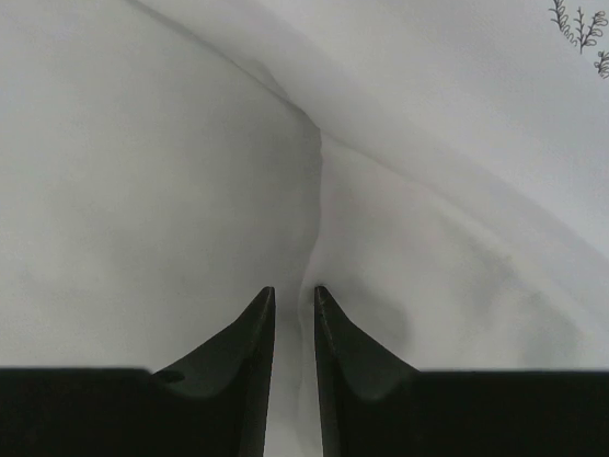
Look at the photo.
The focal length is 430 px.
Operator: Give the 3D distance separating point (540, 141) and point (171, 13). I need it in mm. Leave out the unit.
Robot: 131
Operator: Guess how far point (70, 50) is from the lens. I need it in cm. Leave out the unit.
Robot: 13.7
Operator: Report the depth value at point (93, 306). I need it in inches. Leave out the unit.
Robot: 6.1
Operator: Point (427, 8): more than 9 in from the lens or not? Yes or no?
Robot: no
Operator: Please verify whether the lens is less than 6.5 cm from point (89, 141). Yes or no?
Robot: no
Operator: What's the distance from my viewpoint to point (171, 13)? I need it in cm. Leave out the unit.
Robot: 13.6
